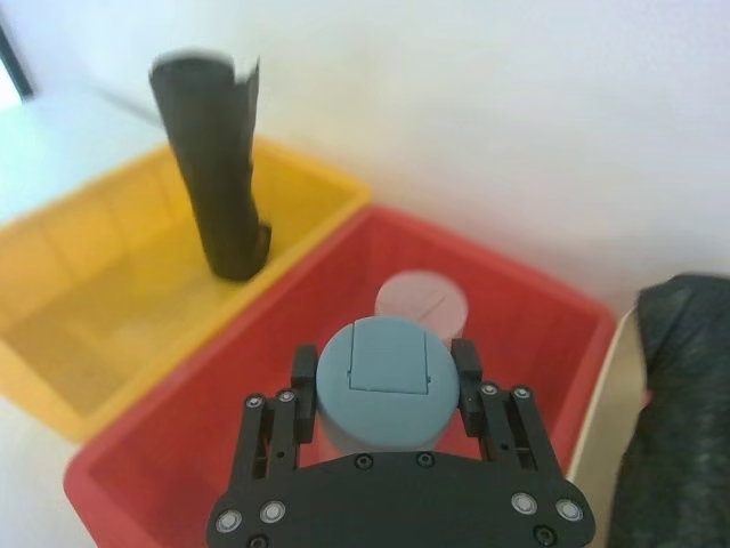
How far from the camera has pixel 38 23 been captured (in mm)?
569

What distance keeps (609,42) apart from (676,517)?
22.1cm

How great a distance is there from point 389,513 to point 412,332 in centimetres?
7.3

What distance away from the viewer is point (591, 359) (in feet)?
0.770

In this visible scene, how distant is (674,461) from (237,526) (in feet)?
0.667

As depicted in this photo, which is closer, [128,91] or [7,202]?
[7,202]

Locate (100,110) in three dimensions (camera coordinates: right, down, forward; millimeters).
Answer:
(-316, -195, 528)

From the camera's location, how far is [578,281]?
1.005 ft

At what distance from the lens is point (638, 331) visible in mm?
242

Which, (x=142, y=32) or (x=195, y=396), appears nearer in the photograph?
(x=195, y=396)

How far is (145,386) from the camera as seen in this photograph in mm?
212

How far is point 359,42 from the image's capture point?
0.309 m

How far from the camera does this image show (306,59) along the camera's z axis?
0.350 meters

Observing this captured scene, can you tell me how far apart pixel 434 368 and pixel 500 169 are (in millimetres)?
188

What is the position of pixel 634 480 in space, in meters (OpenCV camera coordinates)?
(0.126, 0.097, 0.209)

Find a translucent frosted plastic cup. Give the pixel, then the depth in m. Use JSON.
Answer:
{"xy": [422, 303], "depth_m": 0.236}

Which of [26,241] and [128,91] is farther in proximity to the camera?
[128,91]

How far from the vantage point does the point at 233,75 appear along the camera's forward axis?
24.3 cm

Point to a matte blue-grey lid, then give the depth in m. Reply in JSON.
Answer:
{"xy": [381, 373], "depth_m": 0.153}
